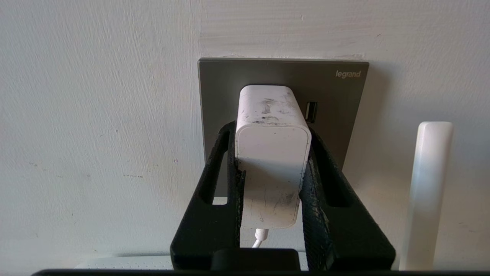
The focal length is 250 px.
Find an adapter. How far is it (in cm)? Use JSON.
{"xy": [271, 153], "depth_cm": 9.8}
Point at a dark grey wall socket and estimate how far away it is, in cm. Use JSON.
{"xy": [333, 99], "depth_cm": 13.1}
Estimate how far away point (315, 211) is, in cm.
8.3
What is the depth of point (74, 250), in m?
0.200
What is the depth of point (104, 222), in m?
0.187
